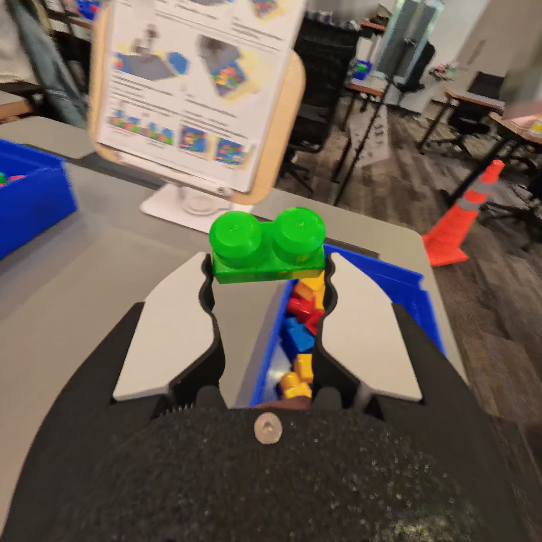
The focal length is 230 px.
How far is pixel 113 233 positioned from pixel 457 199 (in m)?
3.051

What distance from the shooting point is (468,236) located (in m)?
2.103

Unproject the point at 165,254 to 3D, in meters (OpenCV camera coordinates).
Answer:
(-0.204, -0.032, 0.442)

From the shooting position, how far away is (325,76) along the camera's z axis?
1392 millimetres

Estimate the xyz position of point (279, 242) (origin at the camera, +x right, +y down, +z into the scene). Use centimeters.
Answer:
(0.4, -1.4, 11.3)

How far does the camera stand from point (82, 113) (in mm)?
1170

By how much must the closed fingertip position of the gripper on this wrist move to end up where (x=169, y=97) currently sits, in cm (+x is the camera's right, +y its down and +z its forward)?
(-16.4, -27.1, 22.5)

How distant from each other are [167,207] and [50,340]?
0.332 metres

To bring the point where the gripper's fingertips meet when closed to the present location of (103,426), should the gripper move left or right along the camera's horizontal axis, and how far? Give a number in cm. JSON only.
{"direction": "left", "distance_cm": 3.8}

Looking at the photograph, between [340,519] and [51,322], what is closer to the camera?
[340,519]

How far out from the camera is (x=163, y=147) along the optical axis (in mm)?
389

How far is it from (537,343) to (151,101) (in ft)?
7.319

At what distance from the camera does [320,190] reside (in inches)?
86.24

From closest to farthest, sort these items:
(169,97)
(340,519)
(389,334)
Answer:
(340,519) < (389,334) < (169,97)

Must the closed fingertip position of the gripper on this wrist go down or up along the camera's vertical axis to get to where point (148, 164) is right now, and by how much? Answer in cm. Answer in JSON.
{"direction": "up", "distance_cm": 17.4}

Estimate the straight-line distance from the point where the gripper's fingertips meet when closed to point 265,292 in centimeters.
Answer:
28.6

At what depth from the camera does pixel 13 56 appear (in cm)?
89.9

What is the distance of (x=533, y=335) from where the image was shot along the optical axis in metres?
1.440

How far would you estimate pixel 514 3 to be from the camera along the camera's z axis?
149.12 inches

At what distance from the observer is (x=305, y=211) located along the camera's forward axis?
0.115 m

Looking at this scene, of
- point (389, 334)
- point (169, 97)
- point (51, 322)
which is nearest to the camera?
point (389, 334)

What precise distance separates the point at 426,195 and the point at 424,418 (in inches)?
123.66

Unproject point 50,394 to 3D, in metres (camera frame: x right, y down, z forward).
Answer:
(-0.263, 0.148, 0.271)

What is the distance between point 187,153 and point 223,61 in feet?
0.468

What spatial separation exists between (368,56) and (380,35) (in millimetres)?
735

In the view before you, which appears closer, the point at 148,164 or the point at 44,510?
the point at 44,510

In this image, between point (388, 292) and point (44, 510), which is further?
point (388, 292)
